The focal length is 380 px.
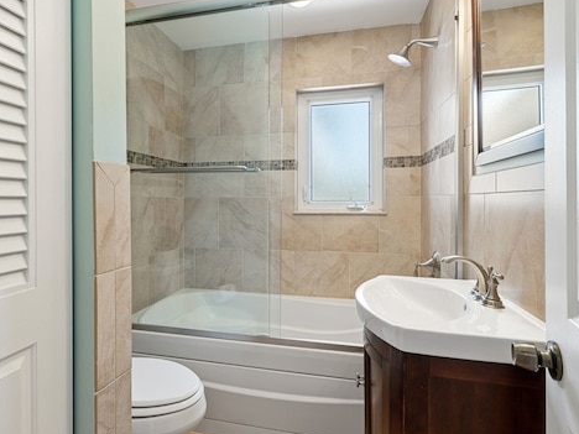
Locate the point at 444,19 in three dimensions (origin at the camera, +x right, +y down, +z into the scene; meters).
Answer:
(0.78, -1.00, 1.90)

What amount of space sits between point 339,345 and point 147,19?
76.9 inches

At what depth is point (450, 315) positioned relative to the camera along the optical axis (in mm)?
1329

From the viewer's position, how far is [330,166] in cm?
275

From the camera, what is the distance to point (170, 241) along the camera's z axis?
7.87ft

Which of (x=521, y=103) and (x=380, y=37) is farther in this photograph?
(x=380, y=37)

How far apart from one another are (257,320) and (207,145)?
3.75ft

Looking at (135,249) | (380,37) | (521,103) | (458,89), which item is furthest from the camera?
(380,37)

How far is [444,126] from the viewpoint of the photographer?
6.24 feet

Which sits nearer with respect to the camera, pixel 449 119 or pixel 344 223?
pixel 449 119

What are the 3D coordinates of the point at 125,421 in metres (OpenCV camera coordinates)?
(-0.39, 0.49, 0.90)

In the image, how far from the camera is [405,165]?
8.39ft

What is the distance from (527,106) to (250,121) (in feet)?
5.13

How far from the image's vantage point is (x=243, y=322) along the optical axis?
211cm

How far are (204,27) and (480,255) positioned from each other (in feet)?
6.20

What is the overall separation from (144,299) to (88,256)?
1538 millimetres

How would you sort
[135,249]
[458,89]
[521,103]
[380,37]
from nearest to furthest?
1. [521,103]
2. [458,89]
3. [135,249]
4. [380,37]

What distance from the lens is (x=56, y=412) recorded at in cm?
74

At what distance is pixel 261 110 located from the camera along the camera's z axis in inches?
89.7

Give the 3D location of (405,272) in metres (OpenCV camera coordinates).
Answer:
(0.77, 0.37, 2.57)

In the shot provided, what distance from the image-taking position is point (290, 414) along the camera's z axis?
69.5 inches

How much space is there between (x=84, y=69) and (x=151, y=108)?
5.33 ft

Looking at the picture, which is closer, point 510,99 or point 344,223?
point 510,99
